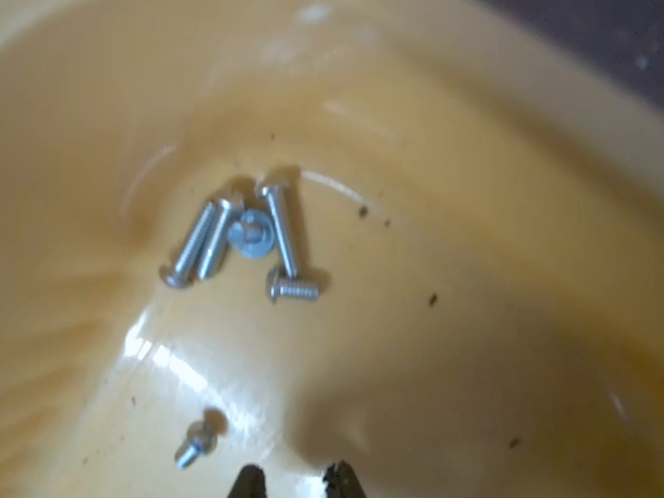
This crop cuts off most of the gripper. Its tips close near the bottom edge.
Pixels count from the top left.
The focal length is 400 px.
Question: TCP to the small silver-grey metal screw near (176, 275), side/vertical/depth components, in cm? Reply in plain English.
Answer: The displacement from the fingertips to the small silver-grey metal screw near (176, 275) in the end-effector frame is 3.1 cm left, 3.7 cm up and 3.4 cm forward.

